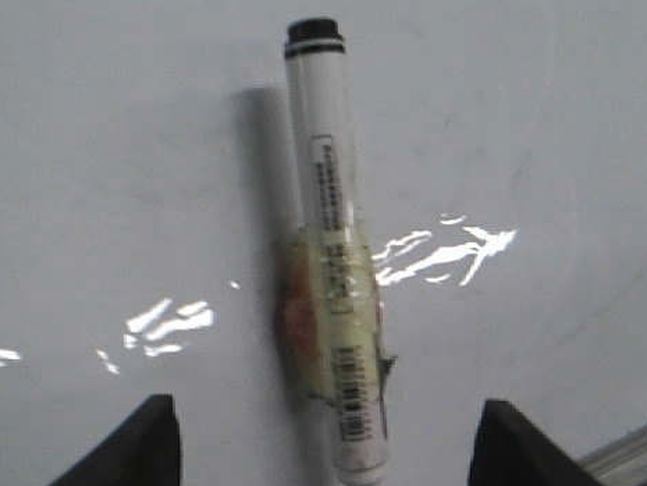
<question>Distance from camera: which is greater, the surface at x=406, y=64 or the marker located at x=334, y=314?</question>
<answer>The surface at x=406, y=64</answer>
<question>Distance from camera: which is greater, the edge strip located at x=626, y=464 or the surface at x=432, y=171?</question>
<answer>The edge strip located at x=626, y=464</answer>
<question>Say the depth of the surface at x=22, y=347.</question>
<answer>Roughly 15.6 centimeters</answer>
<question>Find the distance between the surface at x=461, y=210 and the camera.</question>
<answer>Roughly 21.7 centimeters</answer>
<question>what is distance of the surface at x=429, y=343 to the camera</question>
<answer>Roughly 20.9 centimeters</answer>
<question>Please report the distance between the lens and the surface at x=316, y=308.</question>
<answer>Roughly 16.7 centimeters</answer>
